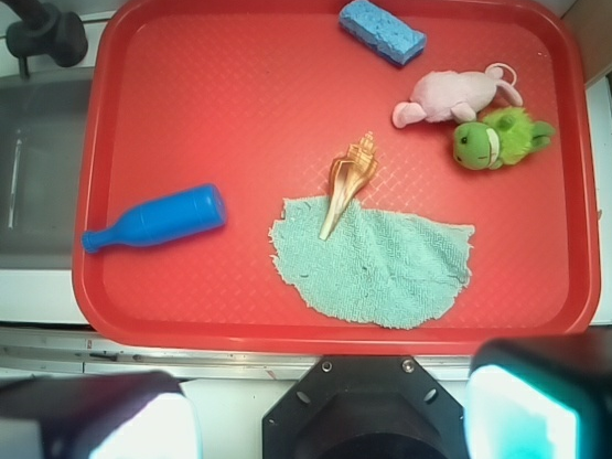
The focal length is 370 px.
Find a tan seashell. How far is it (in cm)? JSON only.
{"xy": [350, 175], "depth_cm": 27.0}
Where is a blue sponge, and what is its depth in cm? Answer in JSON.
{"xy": [382, 29], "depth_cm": 28.5}
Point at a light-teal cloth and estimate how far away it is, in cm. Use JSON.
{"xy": [375, 262], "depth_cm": 27.9}
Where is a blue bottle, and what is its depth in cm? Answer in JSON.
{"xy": [156, 219], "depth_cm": 25.7}
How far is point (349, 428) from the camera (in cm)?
21.1
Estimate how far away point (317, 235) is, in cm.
28.3
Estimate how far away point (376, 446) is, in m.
0.196
